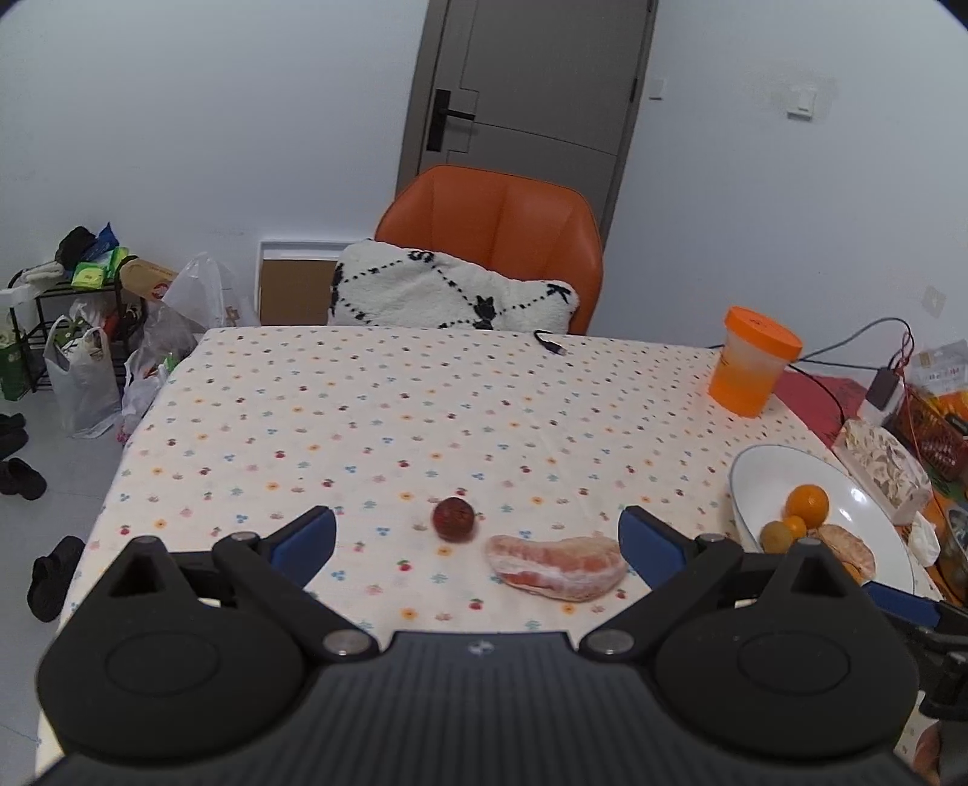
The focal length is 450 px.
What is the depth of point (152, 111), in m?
1.00
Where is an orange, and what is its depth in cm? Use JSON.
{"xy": [808, 500], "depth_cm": 28.2}
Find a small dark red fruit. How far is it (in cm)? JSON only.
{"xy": [452, 514], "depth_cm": 25.2}
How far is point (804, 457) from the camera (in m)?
0.34
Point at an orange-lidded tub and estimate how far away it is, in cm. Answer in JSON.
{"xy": [757, 350], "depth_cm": 42.2}
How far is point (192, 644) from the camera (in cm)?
5.0
